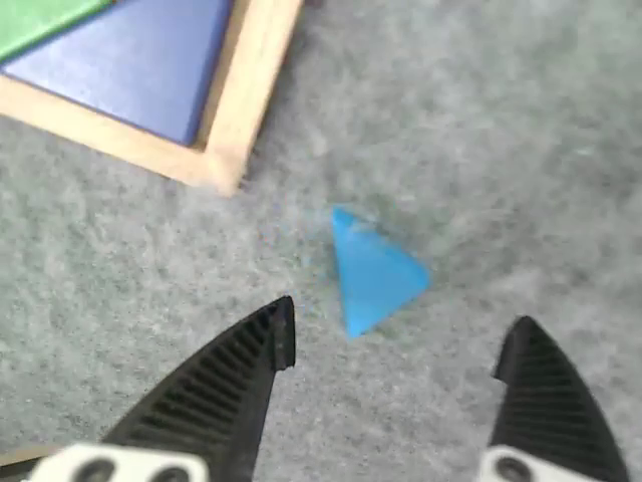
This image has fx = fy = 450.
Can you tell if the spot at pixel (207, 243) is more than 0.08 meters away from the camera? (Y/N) Y
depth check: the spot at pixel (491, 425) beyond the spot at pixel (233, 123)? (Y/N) Y
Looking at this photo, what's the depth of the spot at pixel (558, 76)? Approx. 0.117 meters
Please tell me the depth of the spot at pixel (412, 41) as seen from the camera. Approx. 0.114 meters
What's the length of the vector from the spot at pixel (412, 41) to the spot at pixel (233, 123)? Approx. 0.050 meters
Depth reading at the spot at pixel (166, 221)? Approx. 0.137 meters
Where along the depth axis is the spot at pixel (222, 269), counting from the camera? Approx. 0.143 meters
